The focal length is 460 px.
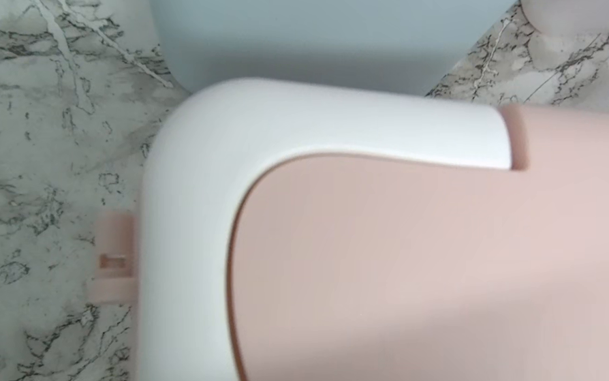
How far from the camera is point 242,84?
3.77 inches

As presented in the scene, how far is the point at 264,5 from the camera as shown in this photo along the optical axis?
168 millimetres

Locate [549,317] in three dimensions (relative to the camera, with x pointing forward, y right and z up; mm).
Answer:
(87, 51, -24)

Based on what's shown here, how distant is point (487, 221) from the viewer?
0.295 ft

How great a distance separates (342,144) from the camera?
90mm

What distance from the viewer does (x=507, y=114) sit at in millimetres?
100

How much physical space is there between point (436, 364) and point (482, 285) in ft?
0.06

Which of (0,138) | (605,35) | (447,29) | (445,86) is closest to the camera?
(447,29)

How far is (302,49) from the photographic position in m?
0.20

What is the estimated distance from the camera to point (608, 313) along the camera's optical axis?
9.0 cm

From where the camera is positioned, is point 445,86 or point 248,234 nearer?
point 248,234

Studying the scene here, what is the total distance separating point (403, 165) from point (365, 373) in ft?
0.12

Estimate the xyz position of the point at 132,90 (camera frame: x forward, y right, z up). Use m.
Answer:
(0.236, -0.081, 0.043)

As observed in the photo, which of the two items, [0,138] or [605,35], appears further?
[605,35]

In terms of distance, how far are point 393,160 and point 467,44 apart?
5.37 inches

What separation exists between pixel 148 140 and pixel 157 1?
2.79 inches

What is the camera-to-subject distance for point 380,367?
0.08 metres

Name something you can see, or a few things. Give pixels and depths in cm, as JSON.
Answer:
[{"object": "lid", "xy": [496, 319], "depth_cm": 8.6}]
